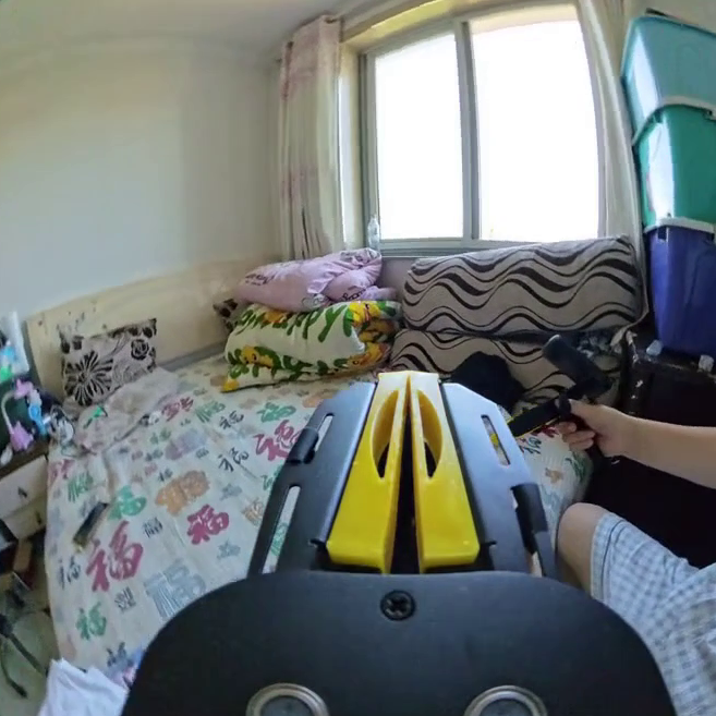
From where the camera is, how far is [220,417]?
4.522ft

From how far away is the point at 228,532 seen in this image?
29.79 inches

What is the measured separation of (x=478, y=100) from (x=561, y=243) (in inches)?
44.17

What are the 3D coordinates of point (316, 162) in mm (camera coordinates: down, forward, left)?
(-1366, 1916, 335)

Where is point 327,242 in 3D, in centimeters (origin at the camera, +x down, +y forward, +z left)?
(-82.2, 211.3, 23.5)

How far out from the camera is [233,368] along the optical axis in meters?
1.746

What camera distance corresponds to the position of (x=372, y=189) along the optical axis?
2.069 m

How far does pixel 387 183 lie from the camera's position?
6.583 ft

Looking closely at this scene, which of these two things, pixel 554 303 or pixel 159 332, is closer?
pixel 554 303

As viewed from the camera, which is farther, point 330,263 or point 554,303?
point 330,263

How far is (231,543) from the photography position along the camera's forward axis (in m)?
0.720

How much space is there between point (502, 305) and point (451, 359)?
1.164 feet

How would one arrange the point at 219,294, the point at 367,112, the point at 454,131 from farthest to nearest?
the point at 219,294, the point at 367,112, the point at 454,131

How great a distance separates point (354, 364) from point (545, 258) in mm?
1047

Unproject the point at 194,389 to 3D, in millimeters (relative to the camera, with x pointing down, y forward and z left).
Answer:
(181, 1712, 987)

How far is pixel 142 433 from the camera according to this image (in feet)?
4.319

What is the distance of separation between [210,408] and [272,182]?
6.355 feet

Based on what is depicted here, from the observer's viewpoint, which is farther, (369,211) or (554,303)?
(369,211)

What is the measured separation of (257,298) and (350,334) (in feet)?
2.633

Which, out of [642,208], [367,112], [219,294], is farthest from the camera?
[219,294]

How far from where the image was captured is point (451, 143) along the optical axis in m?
1.571

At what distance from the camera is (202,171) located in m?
2.030

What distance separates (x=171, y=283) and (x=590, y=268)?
8.427 feet
